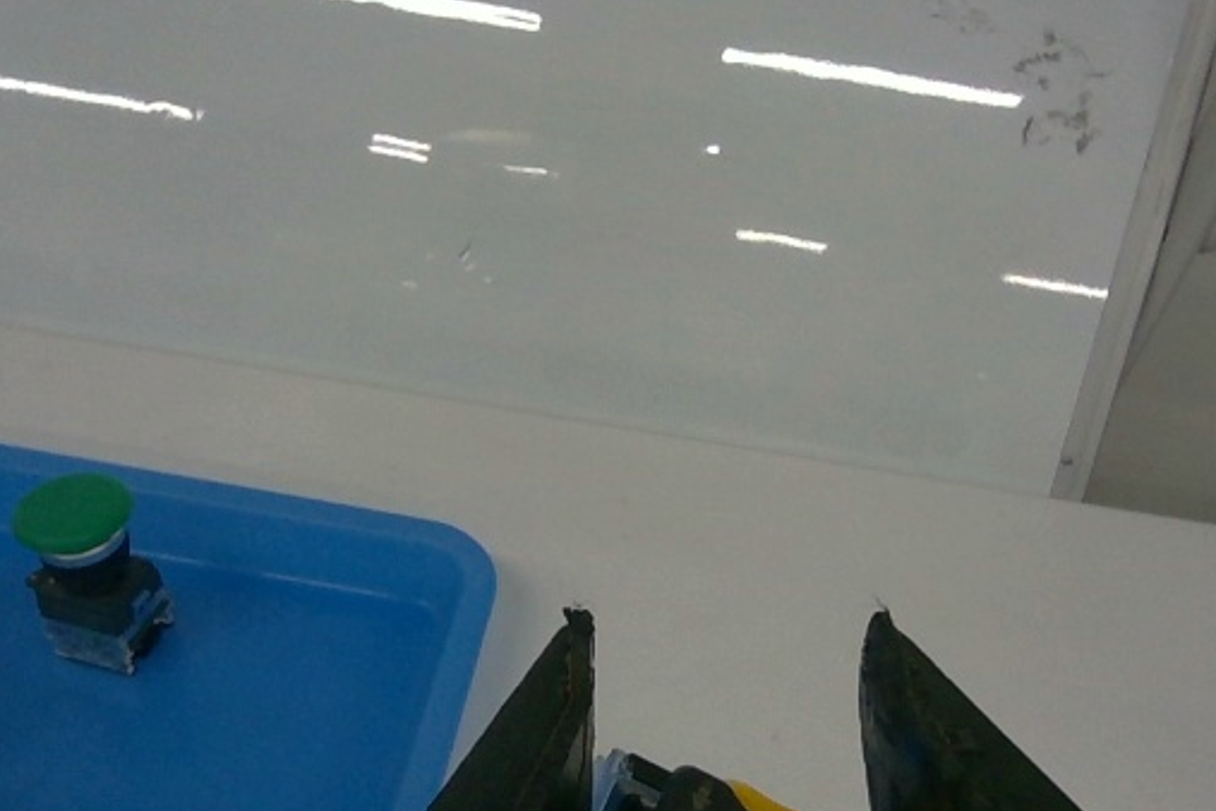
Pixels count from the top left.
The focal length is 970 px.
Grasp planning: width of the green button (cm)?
3.7 cm
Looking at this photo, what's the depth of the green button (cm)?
33.8 cm
